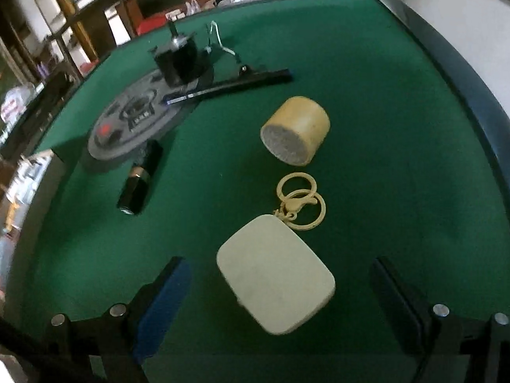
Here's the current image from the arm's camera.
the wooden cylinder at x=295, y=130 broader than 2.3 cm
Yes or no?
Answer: yes
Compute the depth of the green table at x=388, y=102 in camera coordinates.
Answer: Maybe 19.0 cm.
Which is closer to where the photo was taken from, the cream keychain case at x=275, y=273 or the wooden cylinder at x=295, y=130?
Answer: That would be the cream keychain case.
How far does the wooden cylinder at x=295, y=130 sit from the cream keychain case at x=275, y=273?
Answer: About 8.2 cm.
